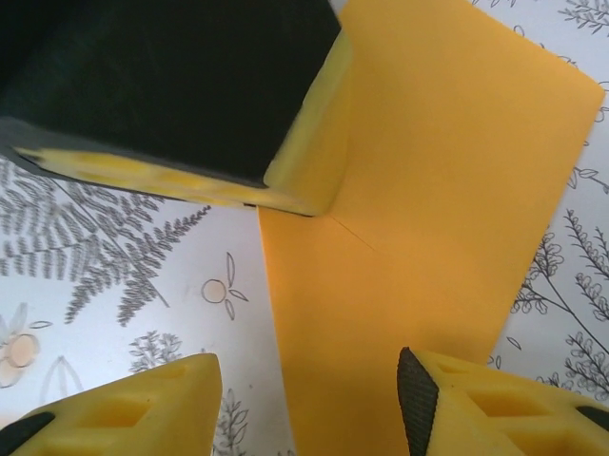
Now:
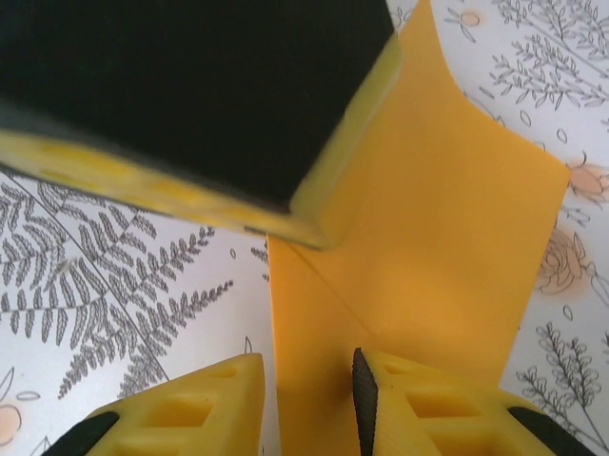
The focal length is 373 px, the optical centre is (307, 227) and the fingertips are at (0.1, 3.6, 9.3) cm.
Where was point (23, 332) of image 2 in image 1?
[27, 272]
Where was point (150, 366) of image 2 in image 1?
[144, 287]
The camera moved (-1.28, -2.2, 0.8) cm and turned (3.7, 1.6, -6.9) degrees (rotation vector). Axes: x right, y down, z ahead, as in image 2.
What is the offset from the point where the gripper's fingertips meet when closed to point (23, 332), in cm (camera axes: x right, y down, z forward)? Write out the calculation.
Match in image 1: (27, 272)
Lens distortion: small
Without the rotation = (27, 272) rotated by (-3.7, -1.6, 6.9) degrees = (3, 262)
Disparity in y = 262 − 332 = -70 px
Pixels from centre = 262 − 227 = 35 px
Depth = (focal length × move down − pixels from centre × move ahead) / disparity = (373 × (-2.2) − 35 × 0.8) / (-70) = (-820.6 − 28) / (-70) = -848.6 / (-70) = 12.1 cm
Right of the camera ≈ -9.4 cm
Down from the camera ≈ 3.4 cm
From the fingertips = (right, down, depth) − fingertips = (-9.4, 3.4, 12.1) − (0.1, 3.6, 9.3) = (-9.5, -0.2, 2.8) cm
Between the fingers? no
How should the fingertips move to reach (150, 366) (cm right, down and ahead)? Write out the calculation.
Match in image 1: (144, 287)
Lens distortion: small
Without the rotation = (144, 287) rotated by (-3.7, -1.6, 6.9) degrees = (122, 292)
Disparity in y = 292 − 366 = -74 px
Pixels from centre = 292 − 227 = 65 px
Depth = (focal length × move down − pixels from centre × move ahead) / disparity = (373 × (-2.2) − 65 × 0.8) / (-74) = (-820.6 − 52) / (-74) = -872.6 / (-74) = 11.8 cm
Right of the camera = (x − centre x) × depth / focal length = (150 − 307) × 11.8 / 373 = -5.0 cm
Down from the camera = (y − centre y) × depth / focal length = (366 − 227) × 11.8 / 373 = 4.4 cm
From the fingertips = (right, down, depth) − fingertips = (-5.0, 4.4, 11.8) − (0.1, 3.6, 9.3) = (-5.1, 0.8, 2.5) cm
Between the fingers? no
